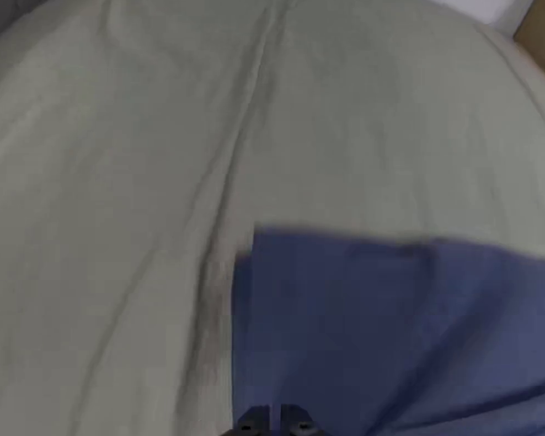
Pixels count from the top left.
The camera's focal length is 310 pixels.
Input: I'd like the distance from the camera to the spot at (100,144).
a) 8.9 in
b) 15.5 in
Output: a) 8.9 in
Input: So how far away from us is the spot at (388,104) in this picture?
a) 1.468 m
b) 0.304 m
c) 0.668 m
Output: b) 0.304 m
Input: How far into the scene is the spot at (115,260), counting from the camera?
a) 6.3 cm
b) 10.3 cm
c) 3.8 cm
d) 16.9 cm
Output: d) 16.9 cm
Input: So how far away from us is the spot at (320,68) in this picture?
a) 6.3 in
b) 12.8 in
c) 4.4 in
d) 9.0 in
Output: b) 12.8 in
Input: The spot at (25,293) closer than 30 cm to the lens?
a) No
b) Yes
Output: b) Yes
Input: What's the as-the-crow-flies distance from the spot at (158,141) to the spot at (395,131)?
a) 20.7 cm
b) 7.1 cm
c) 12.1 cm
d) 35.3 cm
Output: a) 20.7 cm
